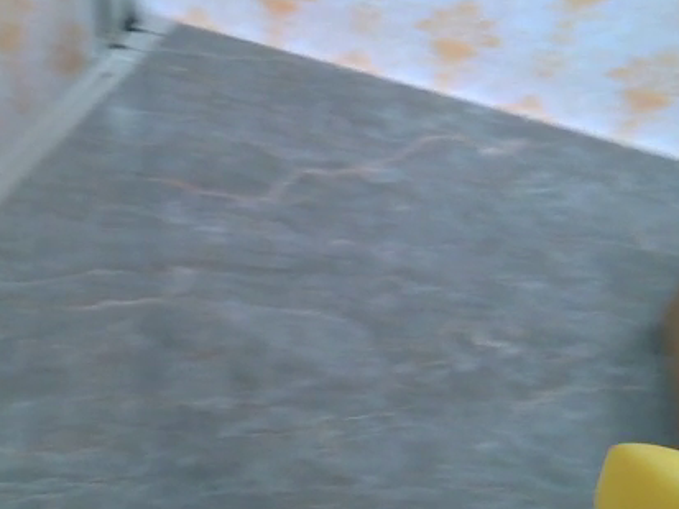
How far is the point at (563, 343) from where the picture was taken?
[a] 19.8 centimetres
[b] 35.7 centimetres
b
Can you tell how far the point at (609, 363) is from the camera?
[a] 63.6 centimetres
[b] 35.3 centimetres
b
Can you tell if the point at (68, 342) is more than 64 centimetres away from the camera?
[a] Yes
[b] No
b
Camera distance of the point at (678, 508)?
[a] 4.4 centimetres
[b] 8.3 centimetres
b
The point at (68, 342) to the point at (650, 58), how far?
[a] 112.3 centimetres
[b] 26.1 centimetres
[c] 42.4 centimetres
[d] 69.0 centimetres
c
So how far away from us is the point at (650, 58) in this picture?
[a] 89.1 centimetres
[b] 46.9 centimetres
b
